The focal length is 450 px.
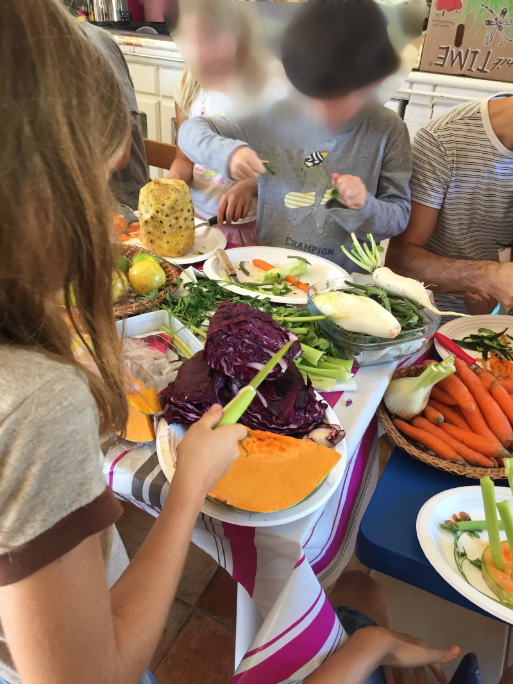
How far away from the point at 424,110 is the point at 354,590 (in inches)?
118

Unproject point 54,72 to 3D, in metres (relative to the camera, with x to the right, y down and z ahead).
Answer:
(-0.17, -0.22, 0.37)

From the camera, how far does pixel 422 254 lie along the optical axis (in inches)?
65.1

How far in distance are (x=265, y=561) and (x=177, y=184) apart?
104 cm

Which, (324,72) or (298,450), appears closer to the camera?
(298,450)

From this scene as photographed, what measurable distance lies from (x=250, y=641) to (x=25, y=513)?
2.00ft

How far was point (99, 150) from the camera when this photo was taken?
44 cm

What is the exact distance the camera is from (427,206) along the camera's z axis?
1654 mm

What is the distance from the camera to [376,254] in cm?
119

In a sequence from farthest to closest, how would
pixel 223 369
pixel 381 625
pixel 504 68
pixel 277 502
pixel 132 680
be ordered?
pixel 504 68 > pixel 381 625 > pixel 223 369 > pixel 277 502 > pixel 132 680

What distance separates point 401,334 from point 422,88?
264cm

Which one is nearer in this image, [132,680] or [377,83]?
[132,680]

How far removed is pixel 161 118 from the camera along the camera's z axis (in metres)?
3.77

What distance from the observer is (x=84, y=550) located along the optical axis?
1.39 feet

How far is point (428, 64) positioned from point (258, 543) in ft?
10.3

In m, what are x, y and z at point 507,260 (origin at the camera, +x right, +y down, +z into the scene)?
(0.93, -0.30, 1.68)

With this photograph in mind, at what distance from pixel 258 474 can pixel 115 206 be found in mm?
425

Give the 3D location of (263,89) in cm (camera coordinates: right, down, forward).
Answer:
(1, -47, 84)

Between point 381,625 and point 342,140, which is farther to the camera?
point 342,140

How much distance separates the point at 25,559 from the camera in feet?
1.24

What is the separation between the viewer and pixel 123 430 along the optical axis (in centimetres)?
66

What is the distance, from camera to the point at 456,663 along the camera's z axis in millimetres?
1241

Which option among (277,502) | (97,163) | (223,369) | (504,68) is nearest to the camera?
(97,163)
